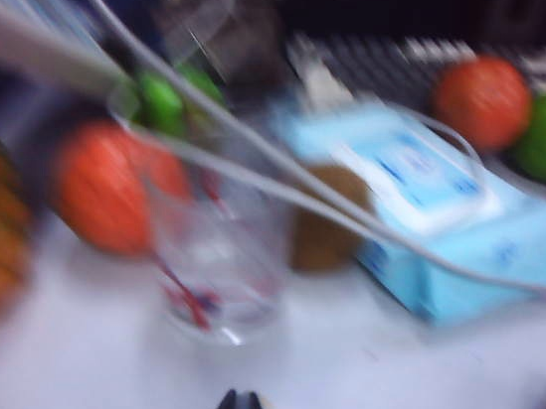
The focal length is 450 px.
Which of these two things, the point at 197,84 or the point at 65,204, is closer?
the point at 65,204

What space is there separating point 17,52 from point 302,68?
10.85 inches

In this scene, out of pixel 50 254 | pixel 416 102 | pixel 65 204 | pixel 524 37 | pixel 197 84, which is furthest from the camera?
pixel 524 37

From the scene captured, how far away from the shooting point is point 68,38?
0.325 metres

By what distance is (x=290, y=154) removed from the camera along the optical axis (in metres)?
0.356

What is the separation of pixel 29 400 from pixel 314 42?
1.437ft

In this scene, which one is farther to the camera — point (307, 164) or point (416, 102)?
point (416, 102)

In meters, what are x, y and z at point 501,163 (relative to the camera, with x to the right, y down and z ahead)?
(0.218, -0.039, 0.427)

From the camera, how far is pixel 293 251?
281 millimetres

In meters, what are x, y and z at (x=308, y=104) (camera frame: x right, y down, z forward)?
(0.034, -0.095, 0.430)

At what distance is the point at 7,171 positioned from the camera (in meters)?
0.243

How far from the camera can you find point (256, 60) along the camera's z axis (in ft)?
1.515

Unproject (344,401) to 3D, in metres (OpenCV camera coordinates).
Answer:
(0.036, 0.100, 0.227)

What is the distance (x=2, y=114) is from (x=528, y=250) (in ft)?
1.534

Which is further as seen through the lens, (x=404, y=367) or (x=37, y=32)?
(x=37, y=32)

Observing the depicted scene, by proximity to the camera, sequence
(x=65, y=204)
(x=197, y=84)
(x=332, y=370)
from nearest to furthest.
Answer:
1. (x=332, y=370)
2. (x=65, y=204)
3. (x=197, y=84)

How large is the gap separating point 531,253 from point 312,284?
0.134 metres

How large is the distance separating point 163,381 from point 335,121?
0.247 m

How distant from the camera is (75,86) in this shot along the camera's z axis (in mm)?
342

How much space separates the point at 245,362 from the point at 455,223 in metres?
0.153

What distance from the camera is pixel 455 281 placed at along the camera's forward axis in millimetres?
250

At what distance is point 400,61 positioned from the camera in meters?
0.488

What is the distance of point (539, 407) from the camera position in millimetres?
227
